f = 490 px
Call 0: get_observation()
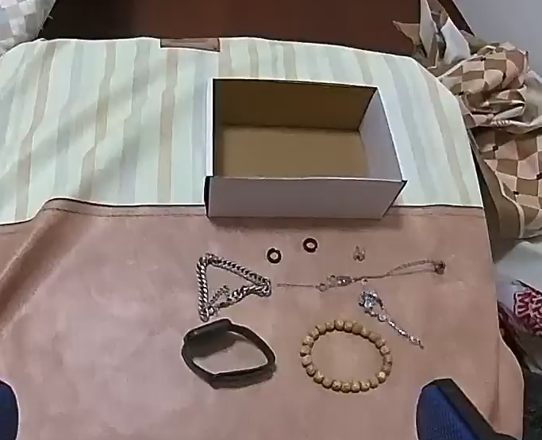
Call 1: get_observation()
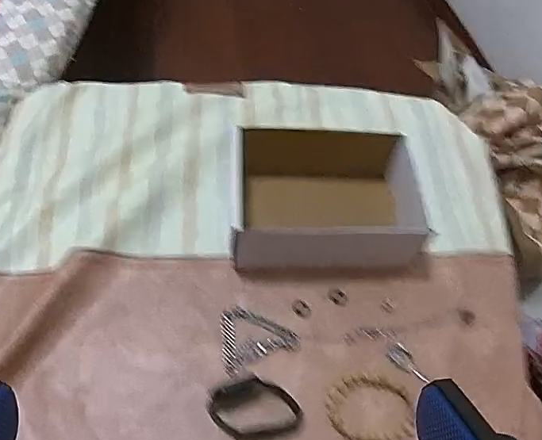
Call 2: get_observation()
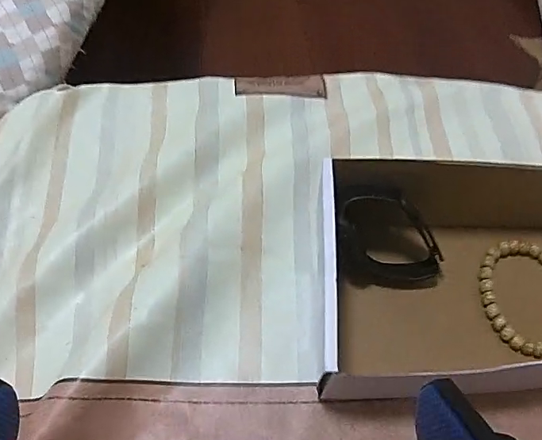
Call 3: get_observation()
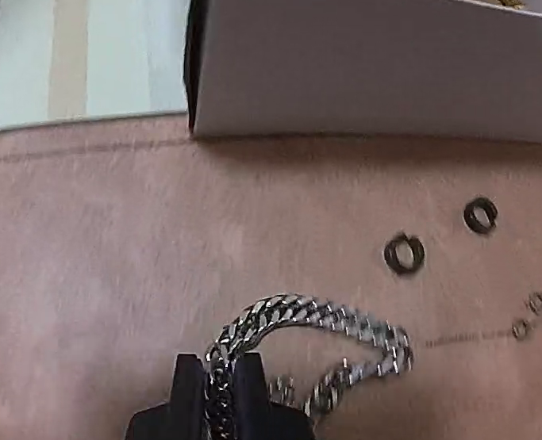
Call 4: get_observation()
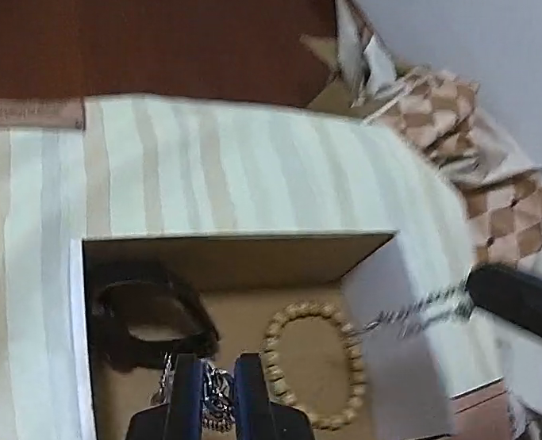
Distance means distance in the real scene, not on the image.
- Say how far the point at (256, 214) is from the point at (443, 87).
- roughly 583 mm
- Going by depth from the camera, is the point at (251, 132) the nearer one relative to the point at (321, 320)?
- no
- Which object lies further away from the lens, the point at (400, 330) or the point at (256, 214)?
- The farther one is the point at (256, 214).
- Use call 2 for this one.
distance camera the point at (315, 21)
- About 1158 mm.
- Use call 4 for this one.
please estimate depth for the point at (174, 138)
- I'd estimate 330 mm.
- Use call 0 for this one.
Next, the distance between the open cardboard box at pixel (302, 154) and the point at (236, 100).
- roughly 92 mm
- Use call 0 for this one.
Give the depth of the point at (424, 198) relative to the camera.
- That's 518 mm.
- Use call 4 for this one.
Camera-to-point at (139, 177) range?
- 306 mm, roughly.
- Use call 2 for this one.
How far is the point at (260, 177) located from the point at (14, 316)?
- That's roughly 196 mm.
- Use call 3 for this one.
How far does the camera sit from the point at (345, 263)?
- 151 mm, roughly.
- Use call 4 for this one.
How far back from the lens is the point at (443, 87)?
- Close to 775 mm.
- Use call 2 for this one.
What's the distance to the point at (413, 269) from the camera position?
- Looks like 304 mm.
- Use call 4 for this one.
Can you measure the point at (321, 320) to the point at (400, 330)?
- It comes to 57 mm.
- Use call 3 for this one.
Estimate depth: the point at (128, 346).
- About 128 mm from the camera.
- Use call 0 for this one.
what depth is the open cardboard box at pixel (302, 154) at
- Looks like 521 mm.
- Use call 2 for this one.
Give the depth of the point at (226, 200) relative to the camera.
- 330 mm from the camera.
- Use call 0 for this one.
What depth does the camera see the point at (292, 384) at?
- Depth: 401 mm.
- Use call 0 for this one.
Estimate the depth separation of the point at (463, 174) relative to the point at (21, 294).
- Just about 149 mm.
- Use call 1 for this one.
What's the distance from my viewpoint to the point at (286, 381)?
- Its depth is about 406 mm.
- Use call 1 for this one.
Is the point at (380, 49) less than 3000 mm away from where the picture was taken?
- yes
